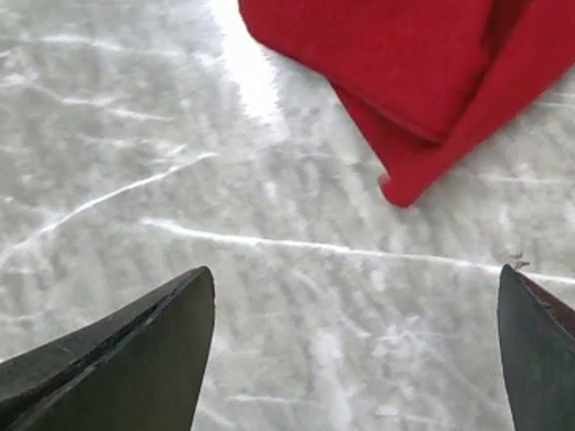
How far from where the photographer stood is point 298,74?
0.283m

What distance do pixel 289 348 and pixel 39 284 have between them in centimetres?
12.9

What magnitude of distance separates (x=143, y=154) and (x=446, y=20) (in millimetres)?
154

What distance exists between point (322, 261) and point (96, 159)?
4.67 inches

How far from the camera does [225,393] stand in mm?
309

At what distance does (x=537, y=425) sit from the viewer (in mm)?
106

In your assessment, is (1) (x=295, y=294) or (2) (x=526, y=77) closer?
(2) (x=526, y=77)

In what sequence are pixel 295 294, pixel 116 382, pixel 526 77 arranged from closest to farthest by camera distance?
pixel 116 382
pixel 526 77
pixel 295 294

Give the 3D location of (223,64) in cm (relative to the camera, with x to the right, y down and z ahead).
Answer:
(-2.8, -6.8, 29.2)

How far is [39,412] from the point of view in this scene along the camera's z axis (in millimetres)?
79

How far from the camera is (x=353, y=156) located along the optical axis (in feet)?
0.921

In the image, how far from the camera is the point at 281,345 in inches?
11.78

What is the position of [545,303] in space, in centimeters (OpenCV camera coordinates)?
(4.7, 1.6, 11.1)

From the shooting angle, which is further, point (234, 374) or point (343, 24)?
point (234, 374)

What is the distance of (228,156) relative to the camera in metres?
0.296

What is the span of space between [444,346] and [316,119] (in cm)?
11.8

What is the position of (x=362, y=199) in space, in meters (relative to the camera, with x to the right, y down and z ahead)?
(0.034, -0.007, 0.282)

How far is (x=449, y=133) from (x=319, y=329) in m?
0.110

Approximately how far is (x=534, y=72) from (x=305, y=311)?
0.478ft

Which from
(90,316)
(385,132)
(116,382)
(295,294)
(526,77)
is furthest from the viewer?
(90,316)

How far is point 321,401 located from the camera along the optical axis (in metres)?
0.297

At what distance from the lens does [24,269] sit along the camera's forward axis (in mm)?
330
